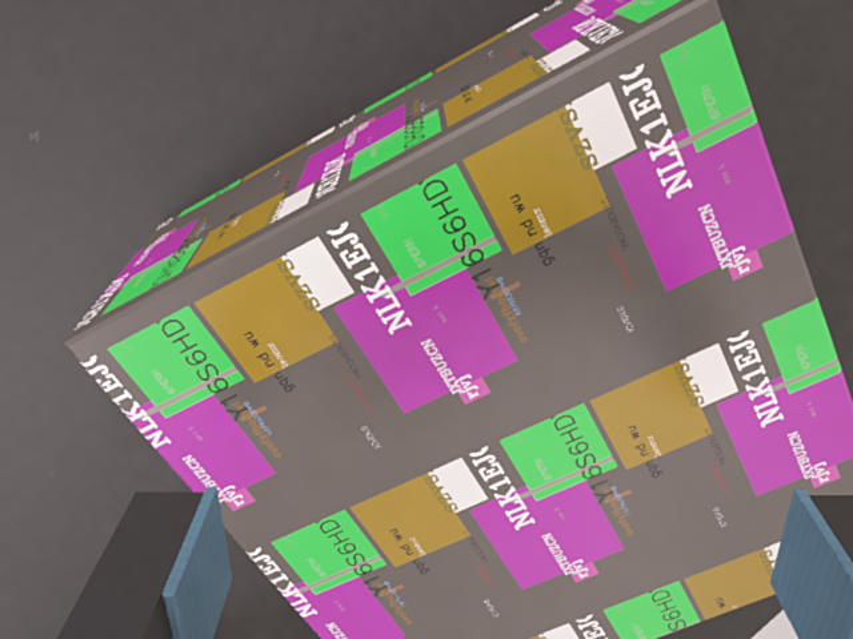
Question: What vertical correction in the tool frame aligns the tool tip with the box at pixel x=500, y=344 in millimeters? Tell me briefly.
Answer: Around 21 mm up, I think.

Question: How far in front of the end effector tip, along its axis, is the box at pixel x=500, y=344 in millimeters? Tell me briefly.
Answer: Looks like 26 mm.

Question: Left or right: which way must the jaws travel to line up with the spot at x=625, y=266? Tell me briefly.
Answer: From what I can see, right.

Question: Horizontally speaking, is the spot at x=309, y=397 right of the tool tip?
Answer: No

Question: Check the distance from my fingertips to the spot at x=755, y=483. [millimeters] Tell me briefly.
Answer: Approximately 61 mm.

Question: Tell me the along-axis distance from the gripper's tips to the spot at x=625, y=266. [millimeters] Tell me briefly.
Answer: Around 26 mm forward.

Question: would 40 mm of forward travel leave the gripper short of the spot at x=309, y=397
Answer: No

